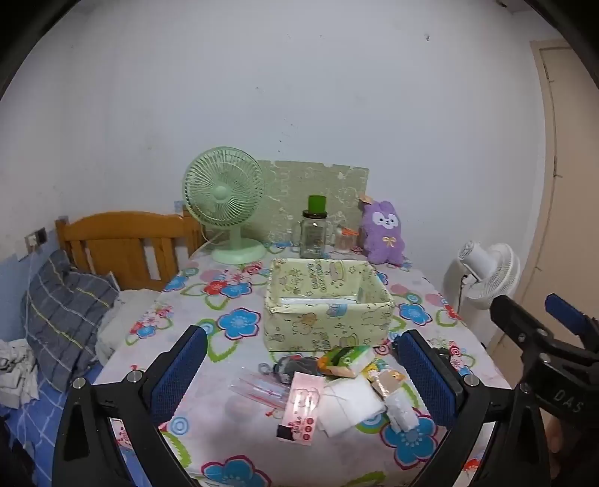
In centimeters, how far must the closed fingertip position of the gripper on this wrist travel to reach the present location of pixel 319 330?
21.8

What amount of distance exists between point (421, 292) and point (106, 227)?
119.8cm

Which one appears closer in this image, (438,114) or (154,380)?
(154,380)

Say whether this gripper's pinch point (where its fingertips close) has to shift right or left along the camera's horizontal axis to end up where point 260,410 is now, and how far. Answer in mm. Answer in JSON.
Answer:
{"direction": "left", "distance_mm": 55}

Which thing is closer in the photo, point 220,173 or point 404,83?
point 220,173

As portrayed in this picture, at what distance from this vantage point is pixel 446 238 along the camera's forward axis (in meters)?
0.824

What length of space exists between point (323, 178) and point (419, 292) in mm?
469

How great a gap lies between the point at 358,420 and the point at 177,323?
36.0cm

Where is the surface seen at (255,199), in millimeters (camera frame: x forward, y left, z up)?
(554, 116, 156)

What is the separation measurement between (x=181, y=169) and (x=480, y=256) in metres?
1.127

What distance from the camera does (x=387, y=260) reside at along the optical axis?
69.4 centimetres

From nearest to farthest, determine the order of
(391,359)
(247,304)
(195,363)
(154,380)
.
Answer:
(154,380) < (195,363) < (391,359) < (247,304)

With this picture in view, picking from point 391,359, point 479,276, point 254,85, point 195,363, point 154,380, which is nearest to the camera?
point 154,380

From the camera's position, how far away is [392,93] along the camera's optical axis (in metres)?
0.595

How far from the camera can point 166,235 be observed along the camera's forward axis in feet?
2.463

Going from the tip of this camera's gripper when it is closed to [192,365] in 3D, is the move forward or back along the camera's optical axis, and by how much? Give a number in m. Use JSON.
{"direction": "back", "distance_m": 0.041}

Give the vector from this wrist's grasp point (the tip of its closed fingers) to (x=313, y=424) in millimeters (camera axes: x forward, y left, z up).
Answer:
(92, -15, -157)

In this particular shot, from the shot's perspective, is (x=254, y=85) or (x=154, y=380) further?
(x=254, y=85)

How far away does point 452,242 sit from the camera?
2.725 feet

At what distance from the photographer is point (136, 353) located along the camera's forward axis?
30.2 centimetres

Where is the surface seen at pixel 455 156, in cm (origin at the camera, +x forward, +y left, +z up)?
(68.3, -60.2, 41.5)

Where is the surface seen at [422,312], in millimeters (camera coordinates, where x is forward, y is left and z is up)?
(462, -272, -115)

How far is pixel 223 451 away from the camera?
190mm

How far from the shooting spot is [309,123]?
649 millimetres

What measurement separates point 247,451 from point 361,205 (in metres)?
0.761

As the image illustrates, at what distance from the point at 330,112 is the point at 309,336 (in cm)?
67.5

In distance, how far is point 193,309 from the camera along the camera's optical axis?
43.6 centimetres
